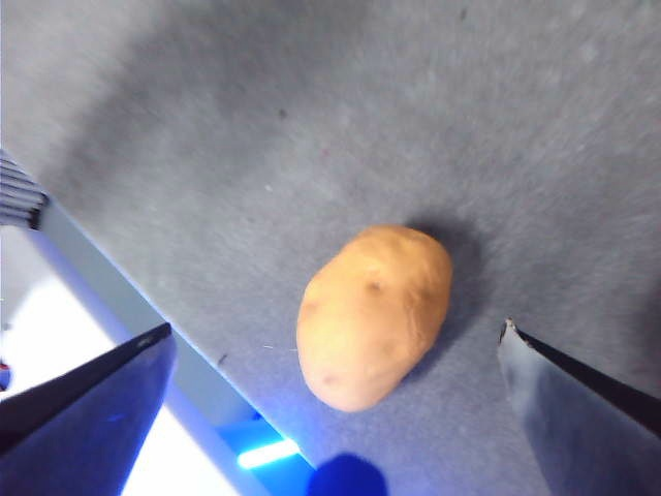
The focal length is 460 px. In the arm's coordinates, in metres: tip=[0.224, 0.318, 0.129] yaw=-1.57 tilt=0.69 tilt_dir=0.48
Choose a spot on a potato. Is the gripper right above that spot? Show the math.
Potato: at (374, 315)
Spot straight below the gripper: (394, 342)
Error right in the picture ≈ -0.007 m
Error up in the picture ≈ 0.011 m
Picture right, in the arm's axes = (cos(yaw), sin(yaw)) = (cos(-1.57), sin(-1.57)) = (0.001, -1.000)
Picture up, in the arm's axes = (-sin(yaw), cos(yaw)) = (1.000, 0.001)
Move = error right · picture right + error up · picture up = -0.007 · (0.001, -1.000) + 0.011 · (1.000, 0.001) = (0.011, 0.007) m
Goal = tip + move = (0.224, 0.318) + (0.011, 0.007) = (0.235, 0.325) m
Distance to move = √(0.011² + 0.007²) = 0.013 m
Lined up (within 0.02 m)? 0.013 < 0.02, so yes
